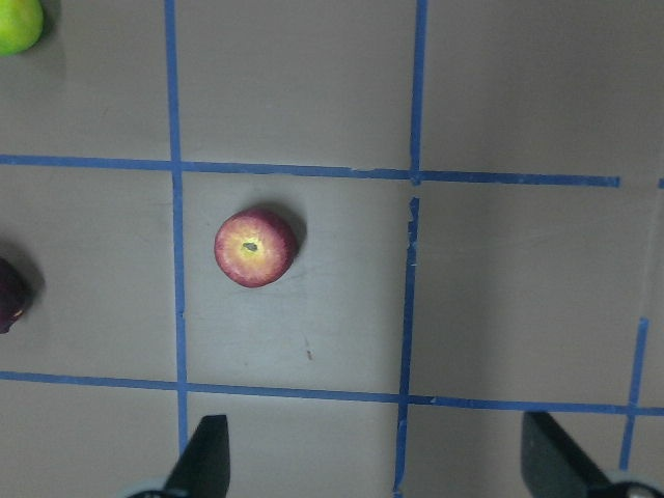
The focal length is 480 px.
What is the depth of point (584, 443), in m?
0.516
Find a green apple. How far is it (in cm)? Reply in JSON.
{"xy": [22, 16], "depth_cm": 42.1}
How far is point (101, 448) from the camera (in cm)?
54.3
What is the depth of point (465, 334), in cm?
50.1
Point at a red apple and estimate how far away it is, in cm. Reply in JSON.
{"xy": [254, 241], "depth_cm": 43.1}
